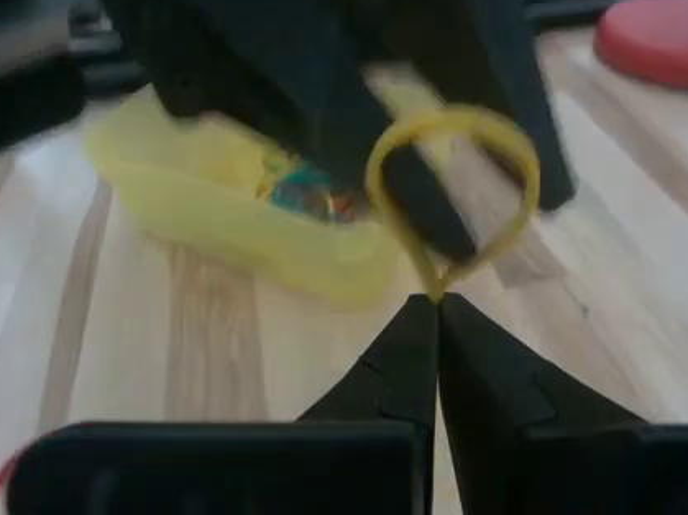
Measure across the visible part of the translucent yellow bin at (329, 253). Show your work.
Real size ~ 18.1 cm
Edges: (84, 135), (397, 255)
Apparent size = sqrt((397 - 84)**2 + (255 - 135)**2) = 335 px
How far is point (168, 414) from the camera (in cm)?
24.2
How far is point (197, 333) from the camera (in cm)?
27.5
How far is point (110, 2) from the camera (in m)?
0.088
